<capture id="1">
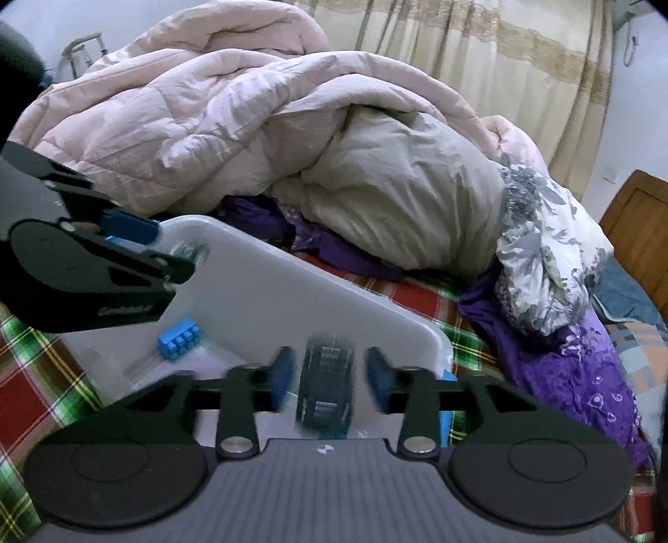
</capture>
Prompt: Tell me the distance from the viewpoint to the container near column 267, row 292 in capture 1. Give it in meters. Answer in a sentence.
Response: Along the camera's viewing axis, the container near column 267, row 292 in capture 1 is 0.275 m out.

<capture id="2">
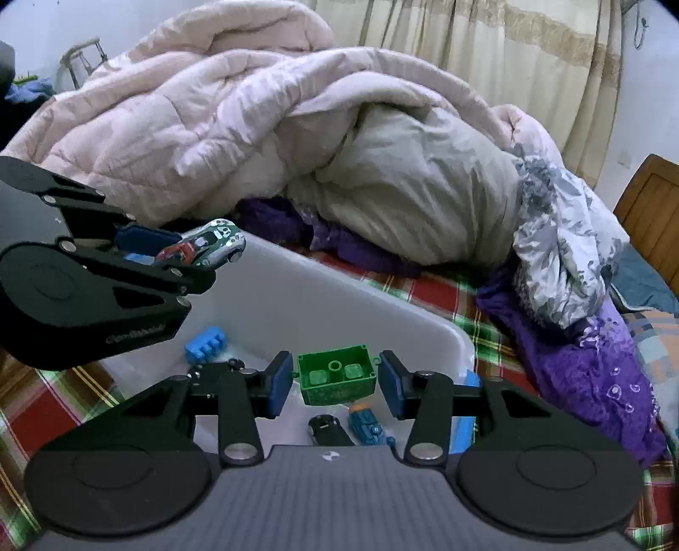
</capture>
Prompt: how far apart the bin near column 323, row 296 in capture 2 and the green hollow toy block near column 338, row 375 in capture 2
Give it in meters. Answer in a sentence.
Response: The distance separating the bin near column 323, row 296 in capture 2 and the green hollow toy block near column 338, row 375 in capture 2 is roughly 0.151 m.

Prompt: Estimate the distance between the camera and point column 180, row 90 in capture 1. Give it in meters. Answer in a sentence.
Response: Judging by eye, point column 180, row 90 in capture 1 is 0.377 m from the camera.

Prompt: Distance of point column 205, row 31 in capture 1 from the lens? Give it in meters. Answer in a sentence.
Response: From where the picture was taken, point column 205, row 31 in capture 1 is about 0.465 m away.

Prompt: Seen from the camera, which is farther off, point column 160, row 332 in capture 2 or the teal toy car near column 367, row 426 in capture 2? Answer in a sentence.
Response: Of point column 160, row 332 in capture 2 and the teal toy car near column 367, row 426 in capture 2, the camera is farther from the teal toy car near column 367, row 426 in capture 2.

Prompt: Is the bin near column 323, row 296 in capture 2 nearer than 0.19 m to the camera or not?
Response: Nope

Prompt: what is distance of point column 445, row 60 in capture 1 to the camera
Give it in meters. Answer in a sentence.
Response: The distance from the camera to point column 445, row 60 in capture 1 is 1.359 m.

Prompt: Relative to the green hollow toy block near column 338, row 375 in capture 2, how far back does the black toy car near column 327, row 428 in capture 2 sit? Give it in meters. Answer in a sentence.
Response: The depth of the black toy car near column 327, row 428 in capture 2 exceeds that of the green hollow toy block near column 338, row 375 in capture 2 by 0.145 m.

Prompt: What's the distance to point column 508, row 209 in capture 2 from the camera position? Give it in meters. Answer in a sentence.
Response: Judging by eye, point column 508, row 209 in capture 2 is 0.464 m from the camera.

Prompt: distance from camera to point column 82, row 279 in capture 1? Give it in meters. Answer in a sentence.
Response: Looking through the camera, point column 82, row 279 in capture 1 is about 0.084 m away.

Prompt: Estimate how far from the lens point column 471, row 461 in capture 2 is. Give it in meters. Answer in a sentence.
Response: The distance between the lens and point column 471, row 461 in capture 2 is 0.050 m.

